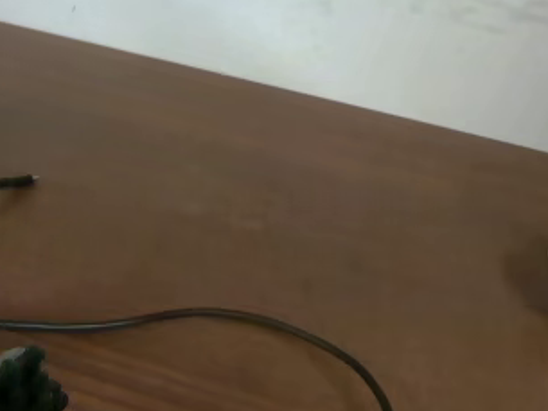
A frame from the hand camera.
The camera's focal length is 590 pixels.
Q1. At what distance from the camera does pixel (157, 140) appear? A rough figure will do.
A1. Approx. 50 cm.

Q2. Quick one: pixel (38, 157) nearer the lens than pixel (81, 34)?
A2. Yep.

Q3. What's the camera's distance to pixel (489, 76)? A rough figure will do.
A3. Approx. 57 cm.

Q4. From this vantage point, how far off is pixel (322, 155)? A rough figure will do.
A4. Approx. 52 cm.

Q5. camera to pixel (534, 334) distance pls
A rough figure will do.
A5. Approx. 36 cm.

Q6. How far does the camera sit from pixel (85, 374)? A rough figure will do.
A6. Approx. 30 cm.

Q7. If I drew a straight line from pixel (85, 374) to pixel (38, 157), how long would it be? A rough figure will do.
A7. Approx. 21 cm.

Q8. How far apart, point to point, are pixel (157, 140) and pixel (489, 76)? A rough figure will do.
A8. Approx. 33 cm.

